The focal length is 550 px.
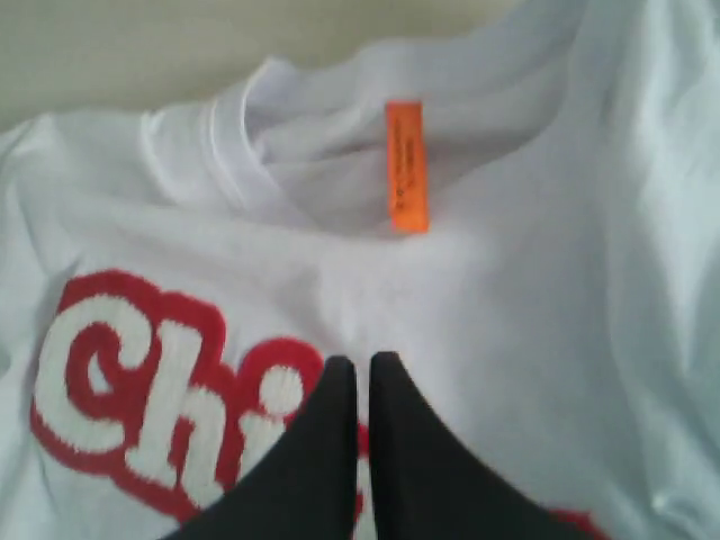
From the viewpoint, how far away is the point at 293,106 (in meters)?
0.259

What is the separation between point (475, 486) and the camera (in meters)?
0.070

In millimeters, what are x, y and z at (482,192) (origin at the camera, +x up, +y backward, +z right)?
(20, -217, 48)

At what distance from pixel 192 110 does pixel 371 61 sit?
86 millimetres

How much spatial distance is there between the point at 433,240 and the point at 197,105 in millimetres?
130

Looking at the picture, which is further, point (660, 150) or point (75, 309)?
point (75, 309)

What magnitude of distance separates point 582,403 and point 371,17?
18.5 cm

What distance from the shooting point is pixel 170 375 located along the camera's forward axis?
9.51 inches

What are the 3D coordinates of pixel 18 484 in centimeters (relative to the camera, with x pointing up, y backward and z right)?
(-11.3, -26.4, -16.0)

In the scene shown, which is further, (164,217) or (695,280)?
(164,217)

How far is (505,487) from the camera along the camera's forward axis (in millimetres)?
71

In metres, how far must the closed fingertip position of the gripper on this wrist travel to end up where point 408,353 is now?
0.096

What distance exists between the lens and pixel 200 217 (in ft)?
0.835

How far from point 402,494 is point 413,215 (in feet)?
0.458

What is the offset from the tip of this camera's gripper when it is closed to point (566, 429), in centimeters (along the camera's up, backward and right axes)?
(-2.9, -6.8, 6.8)

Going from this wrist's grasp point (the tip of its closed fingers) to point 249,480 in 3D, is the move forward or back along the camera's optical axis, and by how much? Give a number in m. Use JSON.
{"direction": "back", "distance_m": 0.047}

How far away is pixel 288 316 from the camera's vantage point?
0.231m

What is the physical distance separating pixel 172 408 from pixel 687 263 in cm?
20.3

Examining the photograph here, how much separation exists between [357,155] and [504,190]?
2.52 inches

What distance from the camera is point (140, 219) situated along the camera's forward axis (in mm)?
266

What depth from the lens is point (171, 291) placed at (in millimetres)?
253

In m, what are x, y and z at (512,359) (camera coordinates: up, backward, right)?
(-0.041, -0.199, 0.055)

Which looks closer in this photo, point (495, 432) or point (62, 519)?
point (495, 432)

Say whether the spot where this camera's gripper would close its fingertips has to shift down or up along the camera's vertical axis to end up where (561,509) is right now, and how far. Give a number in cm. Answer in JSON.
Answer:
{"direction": "down", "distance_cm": 5.3}

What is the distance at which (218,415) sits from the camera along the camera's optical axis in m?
0.229
